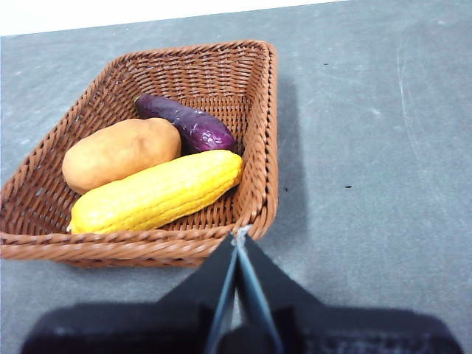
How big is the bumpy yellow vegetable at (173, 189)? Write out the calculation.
True span ≈ 12.9 cm
Edges: (70, 228), (242, 164)
Span in pixels = √((242 − 70)² + (228 − 164)²) = 184 px
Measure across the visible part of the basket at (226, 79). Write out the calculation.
True span ≈ 19.5 cm
Edges: (29, 154), (276, 152)
Span in pixels = √((276 − 29)² + (154 − 152)²) = 247 px
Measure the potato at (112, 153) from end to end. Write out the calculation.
True span ≈ 9.0 cm
Edges: (63, 172), (176, 129)
Span in pixels = √((176 − 63)² + (172 − 129)²) = 121 px
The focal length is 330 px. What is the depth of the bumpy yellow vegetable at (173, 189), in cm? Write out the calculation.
Distance from the camera = focal length × true span / span in pixels = 330 × 12.9 / 184 = 23.1 cm
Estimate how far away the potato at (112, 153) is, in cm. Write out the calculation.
Distance from the camera = focal length × true span / span in pixels = 330 × 9.0 / 121 = 24.5 cm
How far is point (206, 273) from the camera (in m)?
0.09
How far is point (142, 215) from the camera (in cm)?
22.8
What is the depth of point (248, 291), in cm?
9.8
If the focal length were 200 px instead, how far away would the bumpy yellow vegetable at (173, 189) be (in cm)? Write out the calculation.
Distance from the camera = focal length × true span / span in pixels = 200 × 12.9 / 184 = 14.0 cm
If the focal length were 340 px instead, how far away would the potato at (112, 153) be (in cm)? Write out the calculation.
Distance from the camera = focal length × true span / span in pixels = 340 × 9.0 / 121 = 25.3 cm
